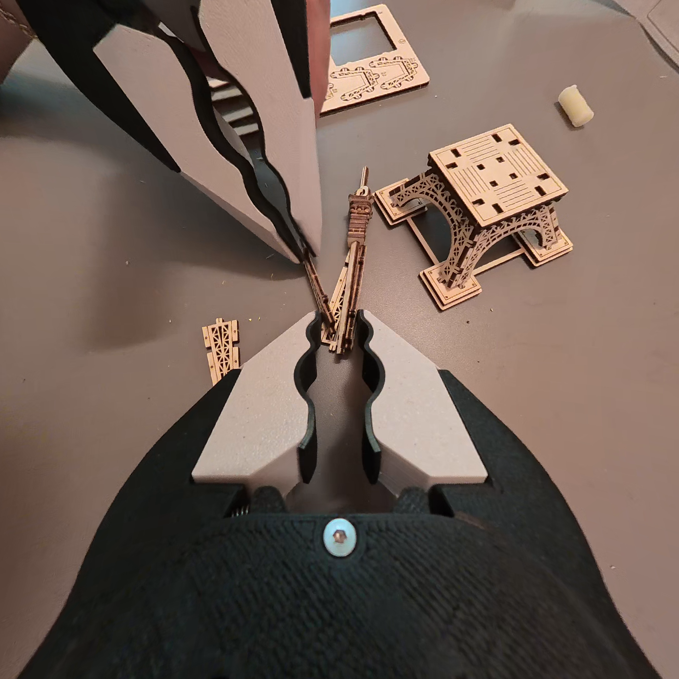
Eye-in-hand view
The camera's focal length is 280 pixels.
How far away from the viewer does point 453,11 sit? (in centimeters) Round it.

It's 22 centimeters away.

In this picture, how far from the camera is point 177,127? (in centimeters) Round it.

Estimated at 11 centimeters.

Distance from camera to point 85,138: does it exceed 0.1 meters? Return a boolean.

True

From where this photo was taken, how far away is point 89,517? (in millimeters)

Its depth is about 133 millimeters.

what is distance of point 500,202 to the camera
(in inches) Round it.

About 5 inches.

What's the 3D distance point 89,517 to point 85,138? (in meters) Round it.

Somewhere around 0.24 meters.

